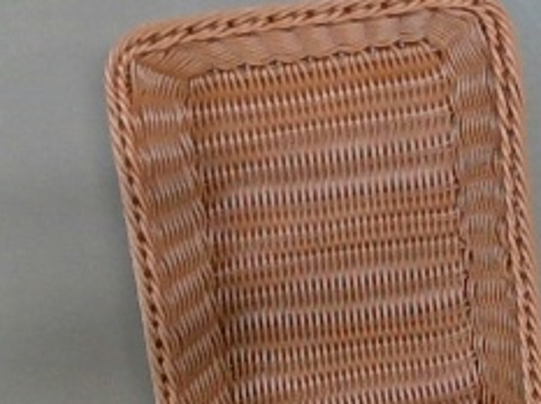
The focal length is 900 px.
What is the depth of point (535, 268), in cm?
54.4
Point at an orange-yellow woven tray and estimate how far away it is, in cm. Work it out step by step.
Pixel: (319, 156)
Edge pixels: (139, 295), (531, 244)
Size in pixels = sqrt((531 - 139)^2 + (295 - 244)^2) = 395 px
Actual size ≈ 24.1 cm
Distance from the camera = focal length * actual size / size in pixels = 900 * 24.1 / 395 = 54.9 cm
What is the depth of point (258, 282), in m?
0.61
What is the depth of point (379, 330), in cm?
61.1
